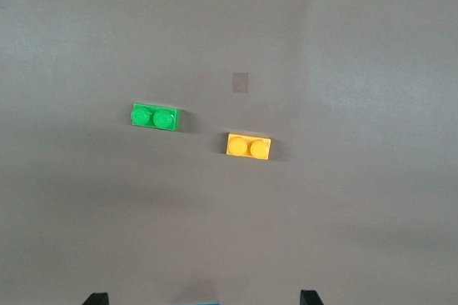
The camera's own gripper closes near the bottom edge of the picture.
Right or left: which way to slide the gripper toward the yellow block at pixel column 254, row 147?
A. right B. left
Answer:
A.
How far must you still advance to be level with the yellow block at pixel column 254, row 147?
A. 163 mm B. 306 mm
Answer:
B.
